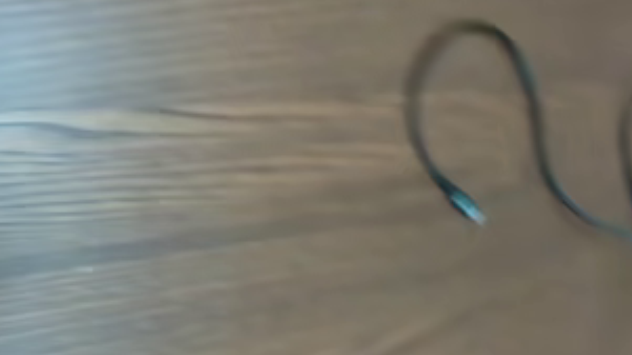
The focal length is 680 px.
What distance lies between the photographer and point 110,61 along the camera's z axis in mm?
359

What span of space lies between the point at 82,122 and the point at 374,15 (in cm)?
21.6

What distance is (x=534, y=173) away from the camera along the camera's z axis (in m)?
0.572

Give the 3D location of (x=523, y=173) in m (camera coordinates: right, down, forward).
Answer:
(0.161, -0.002, 0.565)

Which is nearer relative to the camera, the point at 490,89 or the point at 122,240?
the point at 122,240

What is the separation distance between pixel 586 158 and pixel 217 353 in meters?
0.378

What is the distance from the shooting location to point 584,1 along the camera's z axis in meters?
0.610

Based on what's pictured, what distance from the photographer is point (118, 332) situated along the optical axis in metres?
0.360

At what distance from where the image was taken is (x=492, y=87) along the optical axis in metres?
0.541

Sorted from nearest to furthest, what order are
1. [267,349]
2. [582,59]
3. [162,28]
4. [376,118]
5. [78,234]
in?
1. [78,234]
2. [162,28]
3. [267,349]
4. [376,118]
5. [582,59]

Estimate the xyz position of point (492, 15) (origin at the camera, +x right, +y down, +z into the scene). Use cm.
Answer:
(13.0, -12.1, 54.0)

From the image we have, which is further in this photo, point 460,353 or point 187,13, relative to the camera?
point 460,353

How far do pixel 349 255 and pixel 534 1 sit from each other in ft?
0.872

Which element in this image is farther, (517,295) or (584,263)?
(584,263)

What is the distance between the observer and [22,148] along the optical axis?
33.0cm

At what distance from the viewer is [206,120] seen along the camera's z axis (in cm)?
39.4

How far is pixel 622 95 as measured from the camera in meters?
0.644

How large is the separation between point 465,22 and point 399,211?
0.150 meters

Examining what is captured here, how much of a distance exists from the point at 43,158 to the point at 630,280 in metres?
0.544

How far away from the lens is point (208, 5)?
0.395 metres

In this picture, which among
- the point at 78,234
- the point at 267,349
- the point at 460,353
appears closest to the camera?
the point at 78,234

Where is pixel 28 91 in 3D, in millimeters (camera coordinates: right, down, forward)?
(-145, -44, 332)

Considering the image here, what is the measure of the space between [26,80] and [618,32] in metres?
0.516
